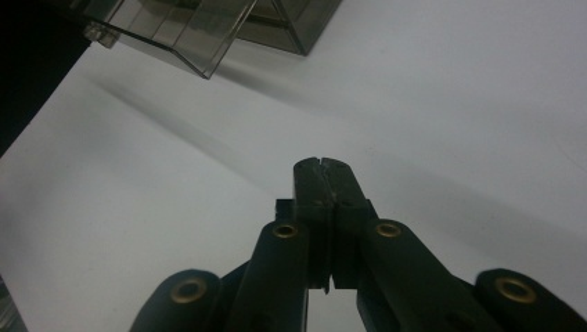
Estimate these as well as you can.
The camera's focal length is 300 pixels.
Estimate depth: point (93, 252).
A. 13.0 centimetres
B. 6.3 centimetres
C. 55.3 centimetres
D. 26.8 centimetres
D.
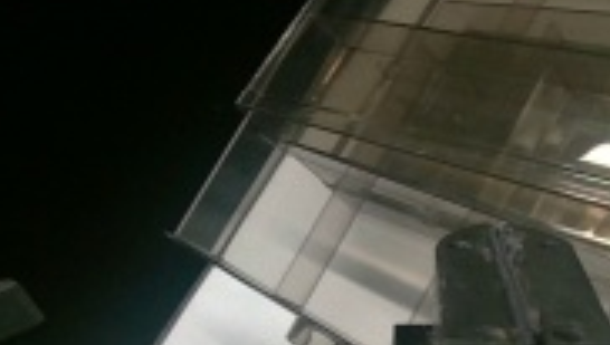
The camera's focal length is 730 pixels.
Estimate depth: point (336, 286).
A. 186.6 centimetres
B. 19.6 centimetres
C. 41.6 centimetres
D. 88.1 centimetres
C.
